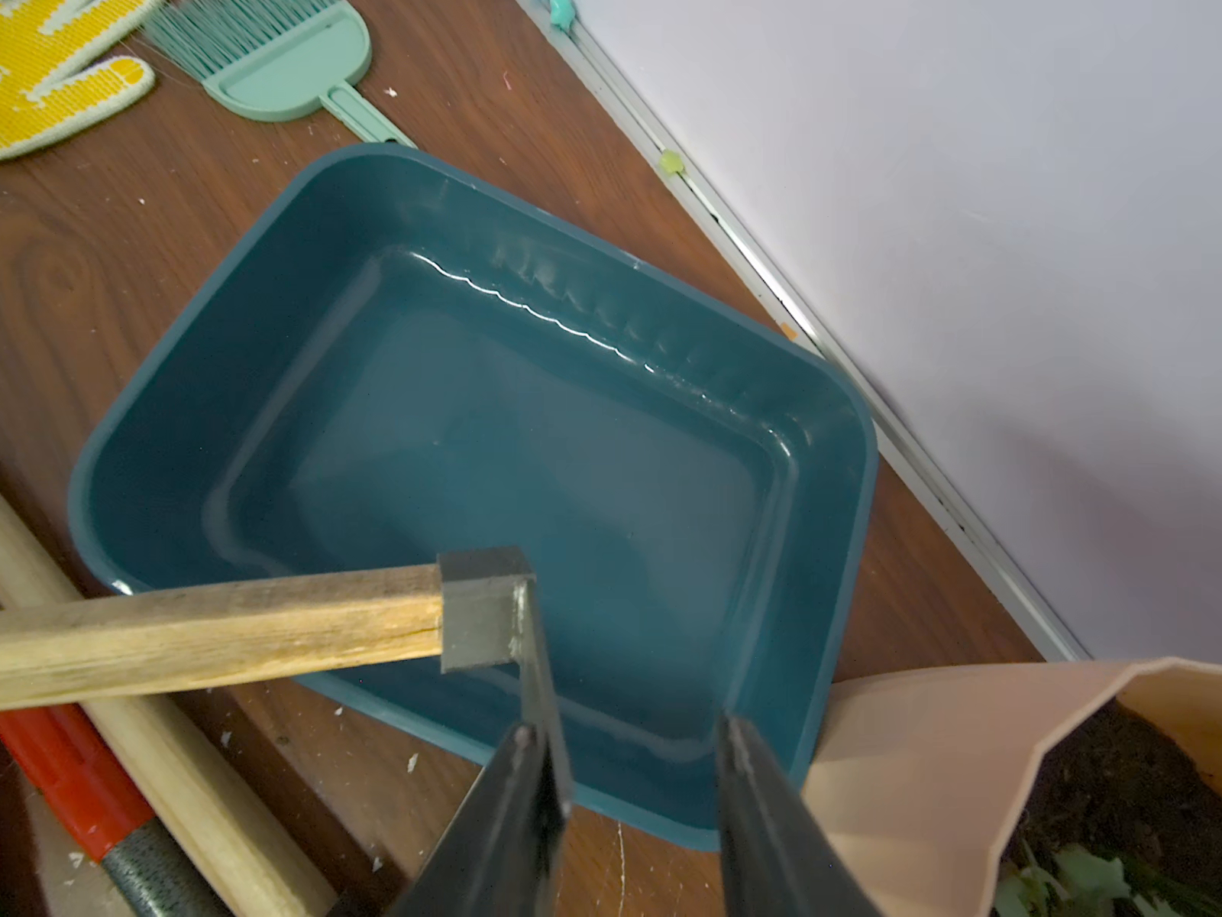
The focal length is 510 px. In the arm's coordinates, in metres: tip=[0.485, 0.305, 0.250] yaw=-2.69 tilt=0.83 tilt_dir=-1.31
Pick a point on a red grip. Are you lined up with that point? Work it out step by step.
Red grip: at (68, 762)
Spot straight below the gripper: (548, 692)
Offset right in the image ~ -0.219 m
Offset up in the image ~ -0.025 m
Image right, in the arm's axes = (cos(yaw), sin(yaw)) = (cos(-2.69), sin(-2.69)) = (-0.900, -0.436)
Image up, in the arm's axes = (-sin(yaw), cos(yaw)) = (0.436, -0.900)
Move = offset right * image right + offset up * image up = -0.219 * (-0.900, -0.436) + (-0.025) * (0.436, -0.900) = (0.186, 0.118) m
New position = tip + move = (0.485, 0.305) + (0.186, 0.118) = (0.671, 0.423) m
Length of the move = sqrt(0.186**2 + 0.118**2) = 0.220 m
Lined up (within 0.02 m)? 0.220 >= 0.02, so no
